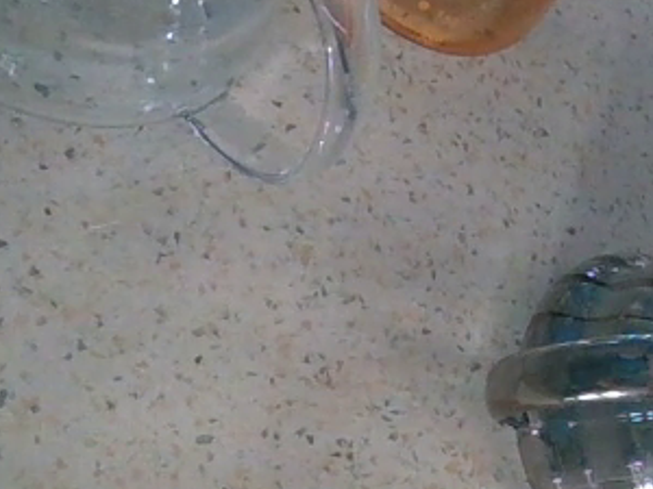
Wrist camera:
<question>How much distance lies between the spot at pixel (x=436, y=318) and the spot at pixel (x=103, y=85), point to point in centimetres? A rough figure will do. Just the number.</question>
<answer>11</answer>
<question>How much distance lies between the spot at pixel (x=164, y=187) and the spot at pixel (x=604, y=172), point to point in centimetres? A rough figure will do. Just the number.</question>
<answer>17</answer>
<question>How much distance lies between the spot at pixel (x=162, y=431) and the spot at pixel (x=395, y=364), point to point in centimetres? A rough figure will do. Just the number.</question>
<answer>7</answer>
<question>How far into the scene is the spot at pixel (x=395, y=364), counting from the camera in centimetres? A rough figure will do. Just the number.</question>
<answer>24</answer>
